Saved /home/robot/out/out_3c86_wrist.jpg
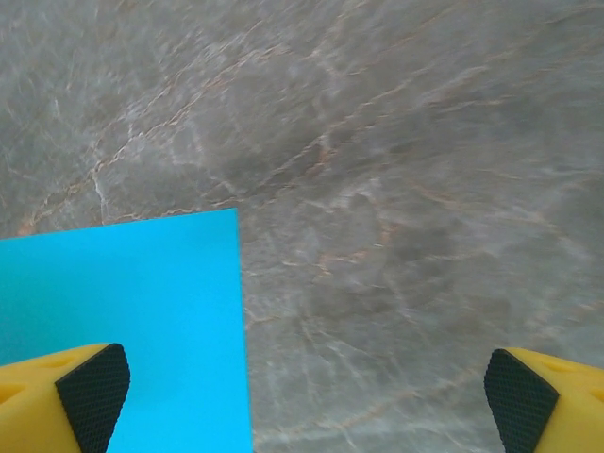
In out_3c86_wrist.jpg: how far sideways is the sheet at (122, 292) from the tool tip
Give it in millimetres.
102 to the left
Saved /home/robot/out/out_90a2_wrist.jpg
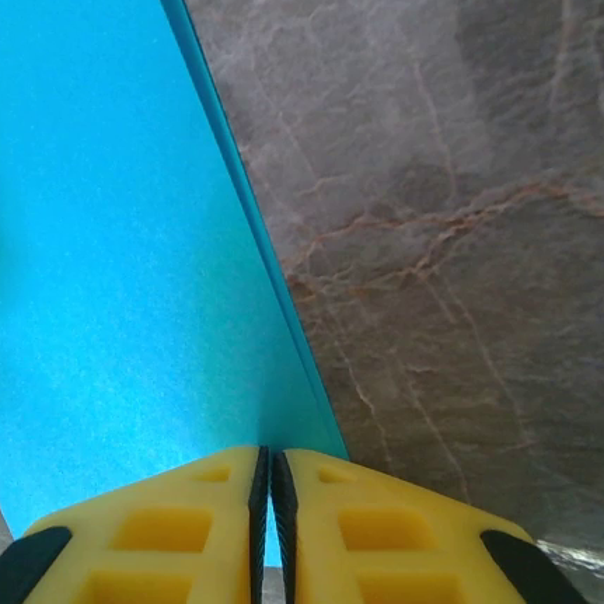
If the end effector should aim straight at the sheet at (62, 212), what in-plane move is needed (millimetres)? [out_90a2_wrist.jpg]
36 to the left, 41 up
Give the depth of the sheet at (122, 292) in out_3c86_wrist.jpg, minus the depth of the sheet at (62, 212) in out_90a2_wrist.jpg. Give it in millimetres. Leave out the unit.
113
